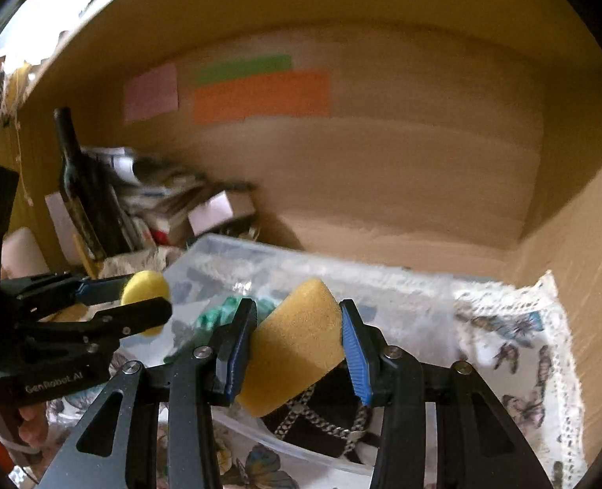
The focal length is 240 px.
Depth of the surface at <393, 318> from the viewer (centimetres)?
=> Roughly 24 cm from the viewpoint.
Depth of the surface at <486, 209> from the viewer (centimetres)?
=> Roughly 27 cm from the viewpoint.
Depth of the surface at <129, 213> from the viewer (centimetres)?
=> Roughly 28 cm from the viewpoint.
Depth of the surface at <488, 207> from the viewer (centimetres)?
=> Roughly 27 cm from the viewpoint.
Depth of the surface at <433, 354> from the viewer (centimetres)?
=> Roughly 19 cm from the viewpoint.
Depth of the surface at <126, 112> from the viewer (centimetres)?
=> Roughly 33 cm from the viewpoint.
